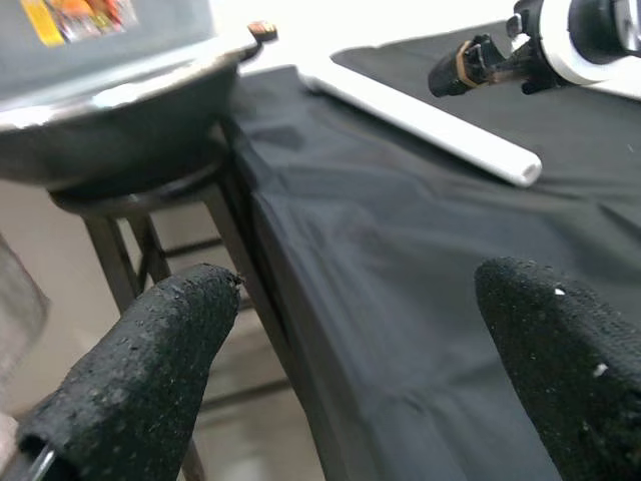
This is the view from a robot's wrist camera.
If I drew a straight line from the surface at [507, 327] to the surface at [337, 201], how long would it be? The distance is about 238mm.
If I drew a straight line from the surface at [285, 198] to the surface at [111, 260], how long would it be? The distance is about 341mm.
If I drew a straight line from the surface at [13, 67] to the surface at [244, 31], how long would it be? The distance is about 240mm.
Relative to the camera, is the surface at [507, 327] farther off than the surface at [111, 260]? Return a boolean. False
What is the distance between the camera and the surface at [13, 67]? 414mm or so.
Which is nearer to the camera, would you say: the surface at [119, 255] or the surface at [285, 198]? Closer: the surface at [285, 198]
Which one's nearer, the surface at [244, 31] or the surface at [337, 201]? The closer one is the surface at [337, 201].
